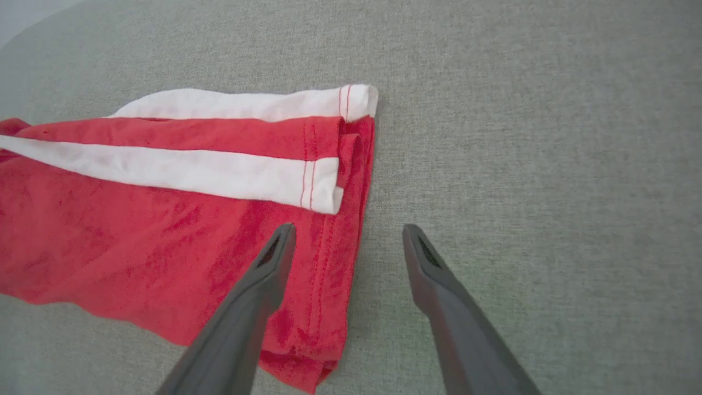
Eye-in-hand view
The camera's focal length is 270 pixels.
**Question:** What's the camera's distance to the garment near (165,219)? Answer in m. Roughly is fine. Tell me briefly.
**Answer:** About 0.16 m from the camera.

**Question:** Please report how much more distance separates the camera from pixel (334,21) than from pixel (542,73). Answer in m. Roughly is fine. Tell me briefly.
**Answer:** Just about 0.05 m.

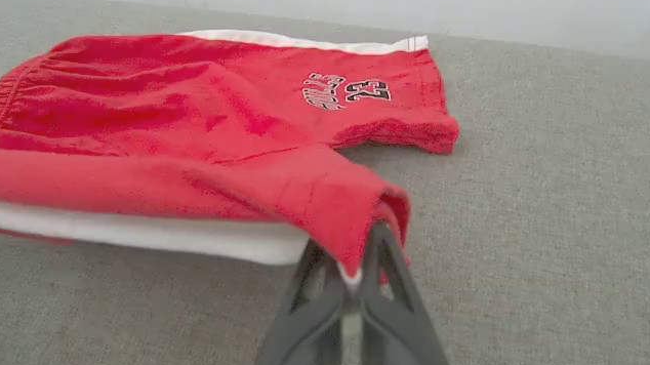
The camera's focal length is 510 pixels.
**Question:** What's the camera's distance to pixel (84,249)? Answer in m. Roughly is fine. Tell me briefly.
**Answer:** About 0.30 m from the camera.

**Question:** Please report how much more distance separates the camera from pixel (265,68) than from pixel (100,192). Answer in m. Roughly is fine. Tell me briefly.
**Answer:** Just about 0.23 m.

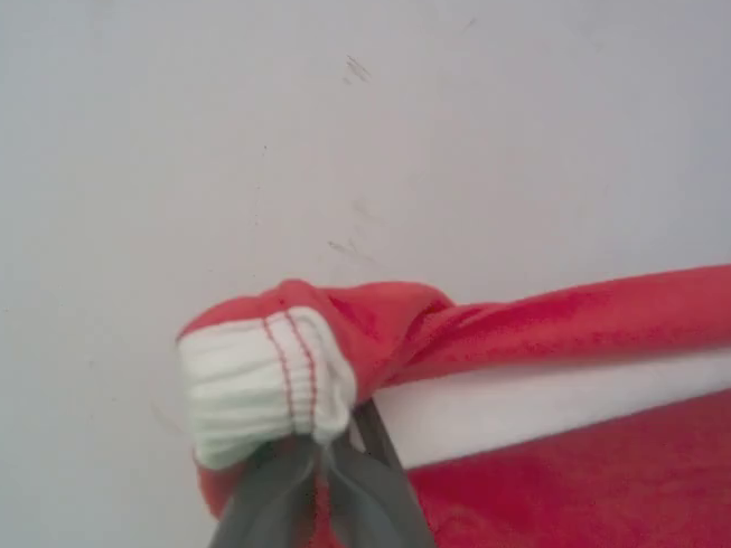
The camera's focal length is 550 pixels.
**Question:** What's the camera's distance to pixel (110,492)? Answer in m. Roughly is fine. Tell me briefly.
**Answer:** About 0.32 m from the camera.

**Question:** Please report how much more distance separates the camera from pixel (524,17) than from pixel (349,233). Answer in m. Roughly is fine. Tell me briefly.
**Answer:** Just about 0.08 m.

